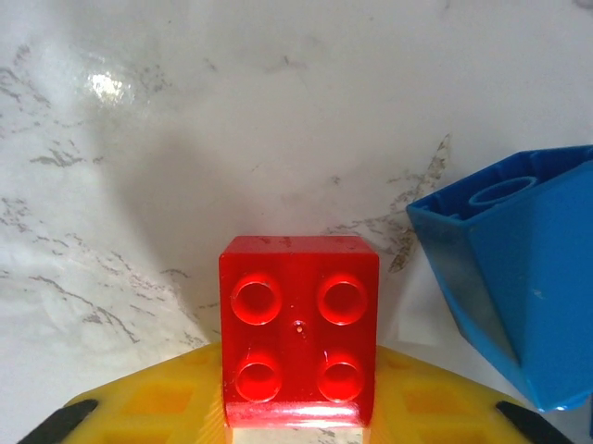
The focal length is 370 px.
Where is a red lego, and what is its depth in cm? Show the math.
Position in the image: (299, 295)
Opposite edges: (221, 332), (375, 330)
Size in the image = √((375 − 221)² + (332 − 330)²) = 154 px
True size ≈ 3.1 cm
Distance = focal length × true size ÷ size in the image = 370 × 3.1 ÷ 154 = 7.4 cm
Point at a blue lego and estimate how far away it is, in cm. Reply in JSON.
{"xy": [505, 233], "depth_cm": 6.0}
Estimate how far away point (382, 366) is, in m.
0.078
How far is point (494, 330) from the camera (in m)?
0.067
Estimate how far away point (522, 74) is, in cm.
8.6
